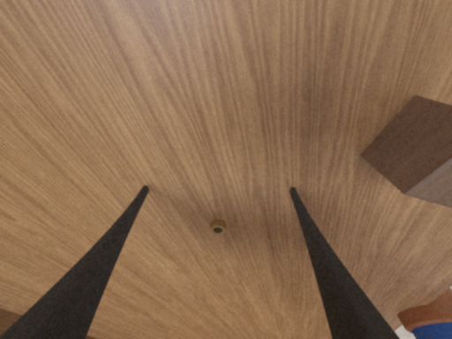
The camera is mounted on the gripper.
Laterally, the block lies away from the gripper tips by 3.7 in to the right.
